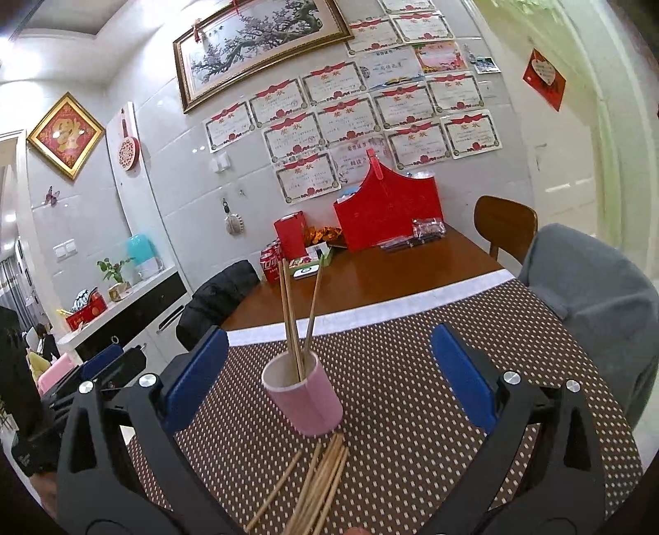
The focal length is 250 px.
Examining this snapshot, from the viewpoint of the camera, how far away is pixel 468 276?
1.786ft

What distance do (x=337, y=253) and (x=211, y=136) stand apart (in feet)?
2.926

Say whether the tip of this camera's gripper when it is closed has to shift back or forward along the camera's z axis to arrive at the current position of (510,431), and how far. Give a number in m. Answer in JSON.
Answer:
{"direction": "back", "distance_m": 0.089}

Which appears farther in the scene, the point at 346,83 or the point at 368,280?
the point at 346,83

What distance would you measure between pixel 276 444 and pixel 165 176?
1493 millimetres

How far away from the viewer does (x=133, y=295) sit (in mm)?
1011

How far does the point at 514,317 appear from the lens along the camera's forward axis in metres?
0.356

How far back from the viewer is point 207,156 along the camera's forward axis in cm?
116.3

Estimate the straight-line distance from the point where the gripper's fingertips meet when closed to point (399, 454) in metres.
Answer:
0.242

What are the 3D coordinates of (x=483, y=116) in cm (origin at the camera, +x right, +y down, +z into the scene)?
(72.7, -65.2, 91.7)

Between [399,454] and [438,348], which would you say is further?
[399,454]

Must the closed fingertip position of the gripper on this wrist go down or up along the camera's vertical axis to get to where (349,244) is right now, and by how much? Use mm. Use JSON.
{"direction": "up", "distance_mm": 72}

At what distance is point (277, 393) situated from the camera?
266 mm

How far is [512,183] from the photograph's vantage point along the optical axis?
0.996 metres

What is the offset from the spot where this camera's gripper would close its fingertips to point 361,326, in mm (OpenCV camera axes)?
(64, 117, 390)

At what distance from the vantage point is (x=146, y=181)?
1.232 metres

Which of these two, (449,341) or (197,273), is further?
(197,273)

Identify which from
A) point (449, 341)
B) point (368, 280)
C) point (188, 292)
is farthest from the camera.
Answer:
point (188, 292)

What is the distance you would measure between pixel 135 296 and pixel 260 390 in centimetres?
107.3

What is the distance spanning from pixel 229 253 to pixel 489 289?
1.253 m

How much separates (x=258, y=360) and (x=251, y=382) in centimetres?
7.1

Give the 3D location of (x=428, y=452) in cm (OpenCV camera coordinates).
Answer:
(11.6, 23.5, 21.4)

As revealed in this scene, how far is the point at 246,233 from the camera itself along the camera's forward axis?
50.25 inches

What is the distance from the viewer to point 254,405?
376mm

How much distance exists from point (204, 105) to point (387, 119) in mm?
948

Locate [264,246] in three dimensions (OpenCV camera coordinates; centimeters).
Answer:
(-34.0, -3.5, 128.7)

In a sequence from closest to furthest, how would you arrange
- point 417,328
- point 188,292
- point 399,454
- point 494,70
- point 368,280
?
point 399,454
point 417,328
point 368,280
point 494,70
point 188,292
